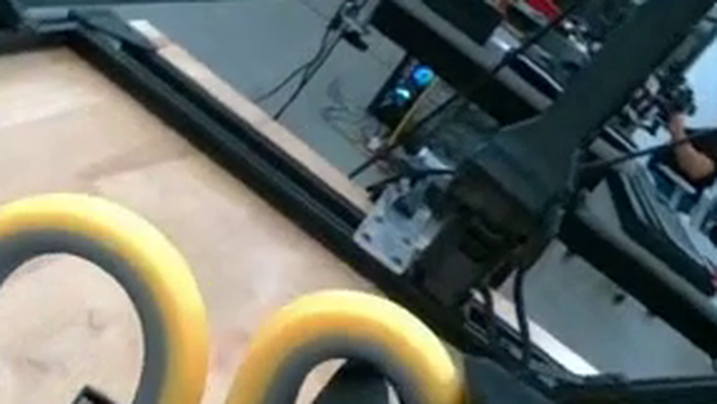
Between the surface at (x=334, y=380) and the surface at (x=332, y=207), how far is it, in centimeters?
60.1 centimetres
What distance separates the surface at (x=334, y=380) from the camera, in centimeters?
9.4 centimetres
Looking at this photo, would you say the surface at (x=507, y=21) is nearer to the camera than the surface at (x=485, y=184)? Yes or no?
No
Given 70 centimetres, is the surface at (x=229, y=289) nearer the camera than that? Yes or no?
Yes
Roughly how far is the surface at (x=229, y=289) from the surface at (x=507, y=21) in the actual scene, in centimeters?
79.6 centimetres
